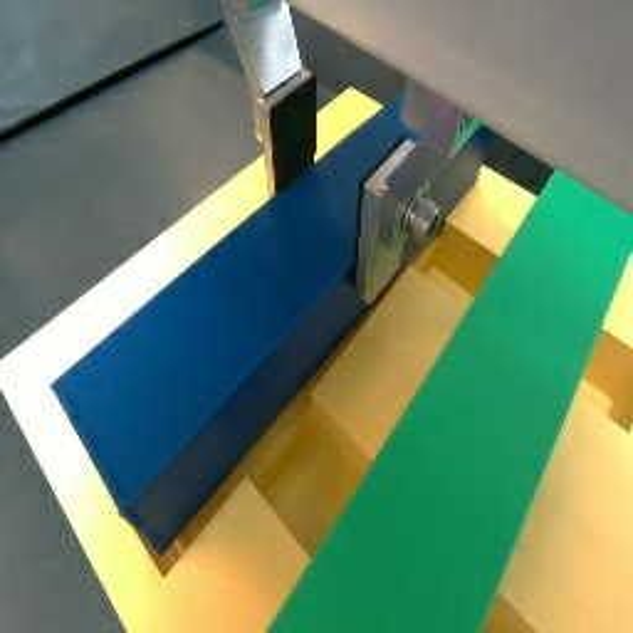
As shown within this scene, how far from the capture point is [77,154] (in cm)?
30.8

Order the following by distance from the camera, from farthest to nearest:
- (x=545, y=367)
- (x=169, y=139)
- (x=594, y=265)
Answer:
(x=169, y=139) → (x=594, y=265) → (x=545, y=367)

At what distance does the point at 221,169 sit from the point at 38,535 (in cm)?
21.2

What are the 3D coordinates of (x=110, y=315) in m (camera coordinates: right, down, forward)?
(-0.085, 0.000, 0.163)

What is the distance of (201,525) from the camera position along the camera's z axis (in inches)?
5.08

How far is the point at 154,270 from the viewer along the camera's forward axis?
0.175 m

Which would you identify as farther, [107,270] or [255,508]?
[107,270]

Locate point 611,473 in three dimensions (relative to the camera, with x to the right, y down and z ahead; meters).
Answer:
(0.105, 0.041, 0.133)

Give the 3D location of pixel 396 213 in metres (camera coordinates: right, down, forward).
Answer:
(0.024, -0.021, 0.106)

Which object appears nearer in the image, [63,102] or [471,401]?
[471,401]

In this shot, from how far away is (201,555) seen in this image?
11.9 cm

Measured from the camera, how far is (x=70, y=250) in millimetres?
257

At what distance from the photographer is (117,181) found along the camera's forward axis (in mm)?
292

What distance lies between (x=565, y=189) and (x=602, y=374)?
6.6 cm

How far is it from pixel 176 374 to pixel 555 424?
0.109 meters

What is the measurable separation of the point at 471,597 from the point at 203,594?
75 mm

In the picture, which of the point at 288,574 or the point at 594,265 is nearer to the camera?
the point at 288,574

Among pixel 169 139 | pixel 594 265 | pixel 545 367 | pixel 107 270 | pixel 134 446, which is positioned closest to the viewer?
pixel 134 446

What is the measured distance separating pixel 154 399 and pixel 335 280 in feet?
0.196

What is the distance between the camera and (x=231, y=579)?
0.116 meters

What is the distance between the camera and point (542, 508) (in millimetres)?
128

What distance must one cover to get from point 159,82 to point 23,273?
0.625 ft

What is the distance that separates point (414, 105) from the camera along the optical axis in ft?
0.361
